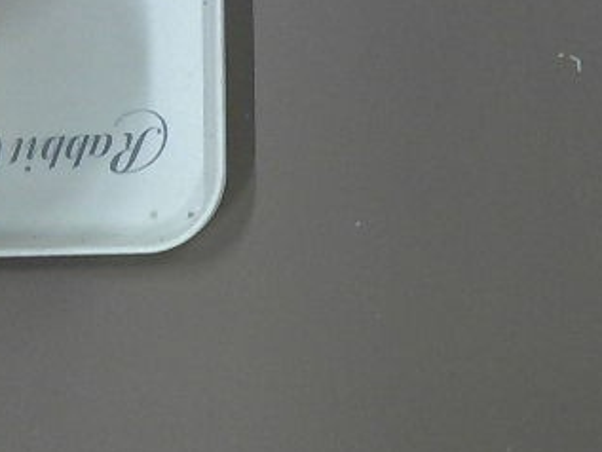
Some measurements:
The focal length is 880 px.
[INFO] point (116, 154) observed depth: 40.2 centimeters
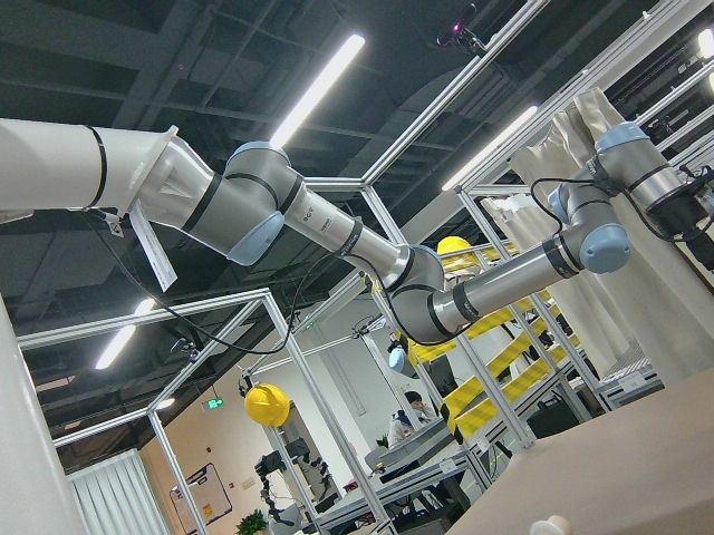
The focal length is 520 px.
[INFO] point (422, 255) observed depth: 108.7 centimeters
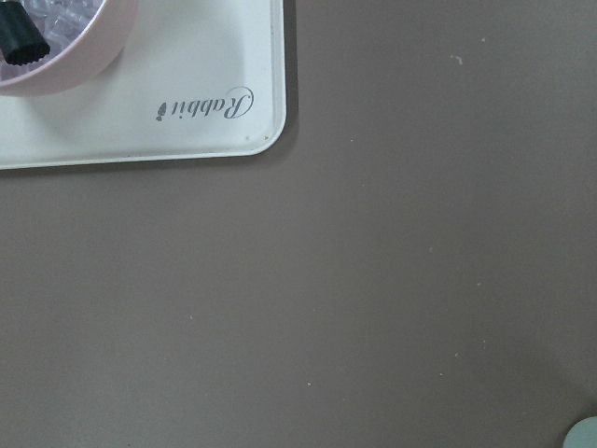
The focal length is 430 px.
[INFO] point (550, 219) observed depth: 35.0 centimeters
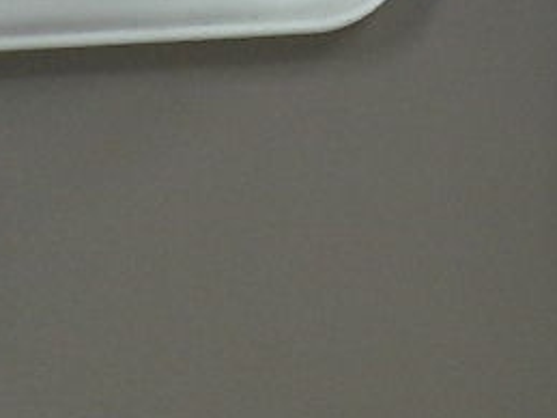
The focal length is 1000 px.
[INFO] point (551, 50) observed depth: 31.9 centimeters
